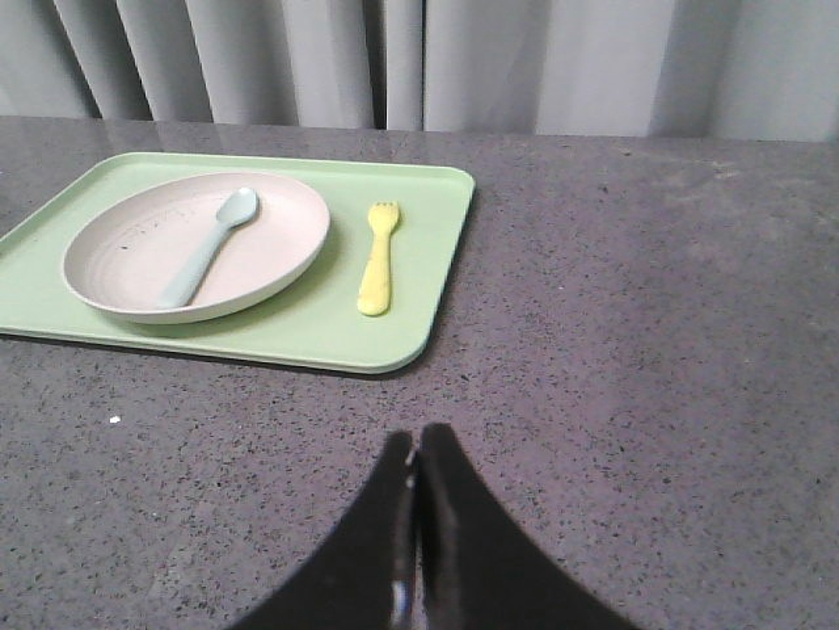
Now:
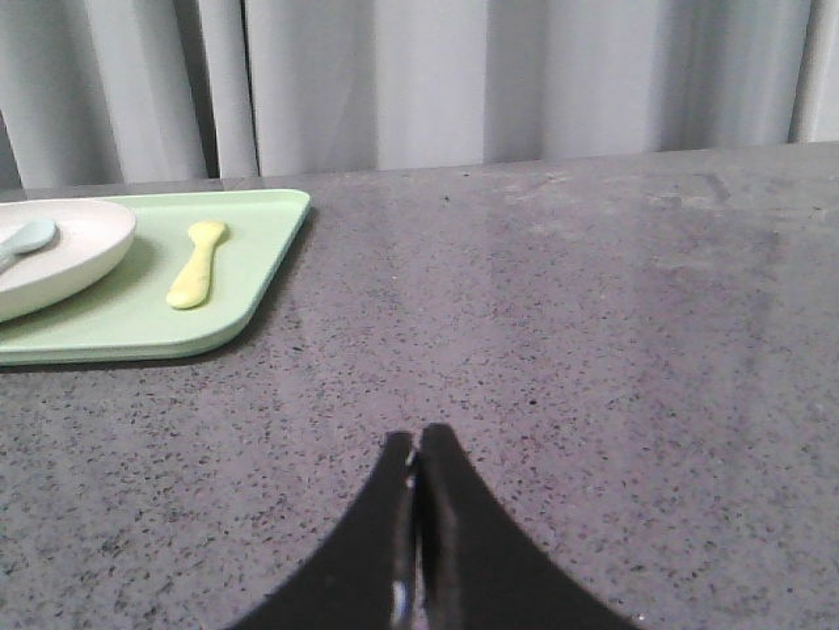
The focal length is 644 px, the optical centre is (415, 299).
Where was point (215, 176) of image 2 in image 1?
[382, 126]
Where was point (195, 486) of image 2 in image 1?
hidden
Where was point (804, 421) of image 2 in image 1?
out of view
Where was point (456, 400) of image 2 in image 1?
[599, 466]
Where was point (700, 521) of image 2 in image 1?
out of view
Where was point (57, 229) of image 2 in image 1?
[258, 200]
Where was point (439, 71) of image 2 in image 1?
[616, 40]
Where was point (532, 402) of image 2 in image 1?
[666, 480]
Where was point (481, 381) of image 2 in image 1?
[622, 447]
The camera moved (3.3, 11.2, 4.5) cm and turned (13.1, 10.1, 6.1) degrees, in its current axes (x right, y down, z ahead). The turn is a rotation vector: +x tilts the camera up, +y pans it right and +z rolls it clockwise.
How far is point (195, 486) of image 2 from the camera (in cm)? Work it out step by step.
Same point in image 1: hidden, so can't triangulate
Depth by eye: about 24.3 cm
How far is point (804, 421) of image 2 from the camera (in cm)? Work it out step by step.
Same point in image 1: out of view, so can't triangulate
Depth by eye: about 25.4 cm
